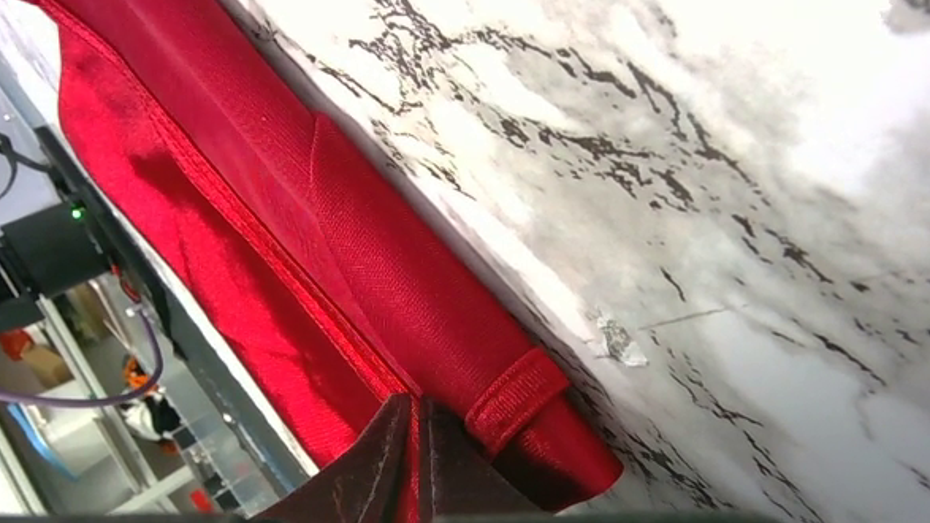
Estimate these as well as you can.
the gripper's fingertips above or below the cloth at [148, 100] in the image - below
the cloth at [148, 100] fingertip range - 13 centimetres
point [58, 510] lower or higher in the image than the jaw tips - lower
